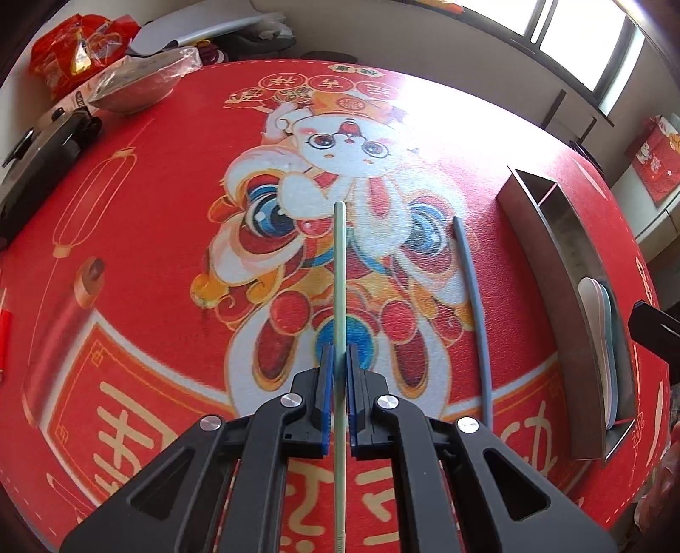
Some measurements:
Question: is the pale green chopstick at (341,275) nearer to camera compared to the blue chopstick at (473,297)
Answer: Yes

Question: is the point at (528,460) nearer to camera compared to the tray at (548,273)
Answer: Yes

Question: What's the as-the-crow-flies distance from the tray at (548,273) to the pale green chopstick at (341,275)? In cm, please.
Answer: 17.6 cm

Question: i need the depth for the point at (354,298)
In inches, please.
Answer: 6.2 in

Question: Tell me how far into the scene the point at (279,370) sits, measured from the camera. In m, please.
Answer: 0.134 m

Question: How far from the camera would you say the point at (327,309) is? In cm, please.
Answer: 15.3 cm

